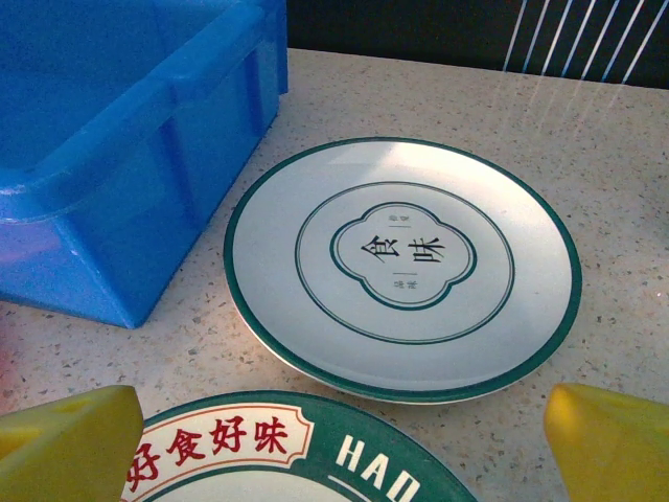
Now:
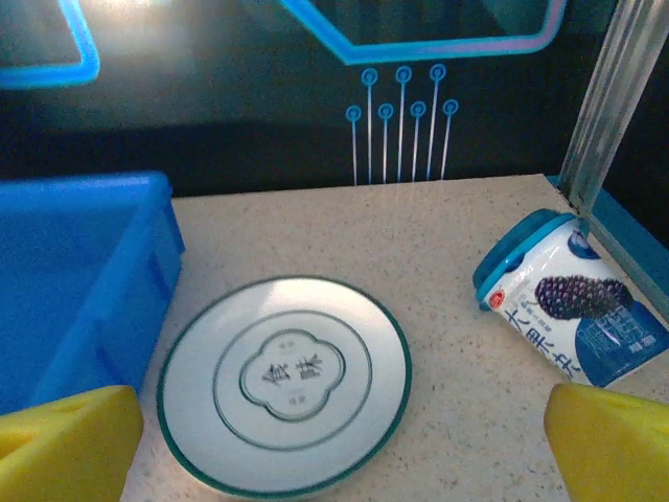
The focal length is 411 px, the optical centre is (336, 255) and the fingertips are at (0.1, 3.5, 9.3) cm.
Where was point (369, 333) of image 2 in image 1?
[515, 229]
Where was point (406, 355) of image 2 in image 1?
[573, 263]
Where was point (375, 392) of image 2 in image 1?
[518, 302]
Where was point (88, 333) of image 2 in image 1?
[159, 94]
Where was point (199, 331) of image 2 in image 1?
[290, 174]
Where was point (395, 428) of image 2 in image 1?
[548, 354]
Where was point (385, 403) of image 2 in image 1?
[533, 319]
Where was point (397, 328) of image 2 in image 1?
[562, 230]
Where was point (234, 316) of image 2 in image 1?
[336, 170]
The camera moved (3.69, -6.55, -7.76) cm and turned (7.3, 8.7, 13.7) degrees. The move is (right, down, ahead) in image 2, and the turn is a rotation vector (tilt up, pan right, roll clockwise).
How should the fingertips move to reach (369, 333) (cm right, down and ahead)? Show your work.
In image 1: (515, 229)
Lens distortion: small
Corrected for the turn = (515, 229) rotated by (-7.3, -8.7, -13.7) degrees = (440, 249)
Disparity in y = 249 − 333 = -84 px
Pixels from centre = 249 − 255 = -6 px
Depth = (focal length × move down − pixels from centre × move ahead) ÷ disparity = (411 × (-6.55) − (-6) × (-7.76)) ÷ (-84) = (-2692.05 − 46.56) ÷ (-84) = -2738.61 ÷ (-84) = 32.6 cm
Right of the camera = (x − centre x) × depth ÷ focal length = (369 − 336) × 32.6 ÷ 411 = 2.6 cm
Down from the camera = (y − centre y) × depth ÷ focal length = (333 − 255) × 32.6 ÷ 411 = 6.2 cm
Offset = (right, down, depth) − fingertips = (2.6, 6.2, 32.6) − (0.1, 3.5, 9.3) = (2.5, 2.7, 23.3) cm
If I closed now, would that point be between the fingertips? no
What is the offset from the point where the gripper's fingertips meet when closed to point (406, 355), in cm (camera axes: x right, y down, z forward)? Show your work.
In image 1: (573, 263)
Lens distortion: small
Corrected for the turn = (573, 263) rotated by (-7.3, -8.7, -13.7) degrees = (498, 267)
Disparity in x = 498 − 406 = 92 px
Pixels from centre = 498 − 336 = 162 px
Depth = (focal length × move right − pixels from centre × move ahead) ÷ disparity = (411 × 3.69 − 162 × (-7.76)) ÷ 92 = (1516.59 − (-1257.12)) ÷ 92 = 2773.71 ÷ 92 = 30.1 cm
Right of the camera = (x − centre x) × depth ÷ focal length = (406 − 336) × 30.1 ÷ 411 = 5.1 cm
Down from the camera = (y − centre y) × depth ÷ focal length = (355 − 255) × 30.1 ÷ 411 = 7.3 cm
Offset = (right, down, depth) − fingertips = (5.1, 7.3, 30.1) − (0.1, 3.5, 9.3) = (5.0, 3.8, 20.8) cm
If I closed now, would that point be between the fingertips? no
